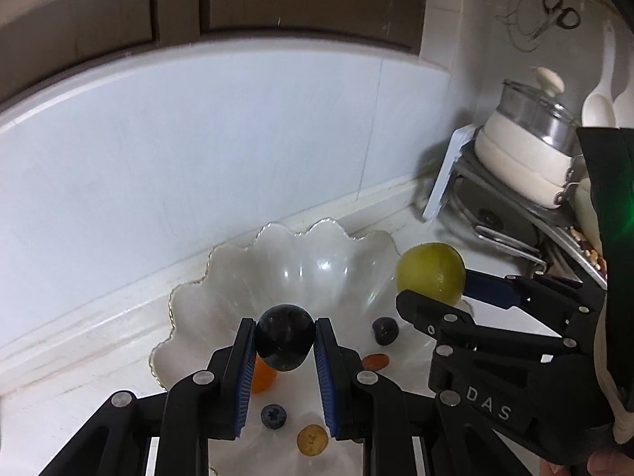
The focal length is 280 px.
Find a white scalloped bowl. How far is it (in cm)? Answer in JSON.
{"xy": [326, 272], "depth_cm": 30.4}
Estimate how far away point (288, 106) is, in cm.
22.1
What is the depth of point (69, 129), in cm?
12.8
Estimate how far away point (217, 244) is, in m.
0.283
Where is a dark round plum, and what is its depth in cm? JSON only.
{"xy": [286, 328], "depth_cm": 10.9}
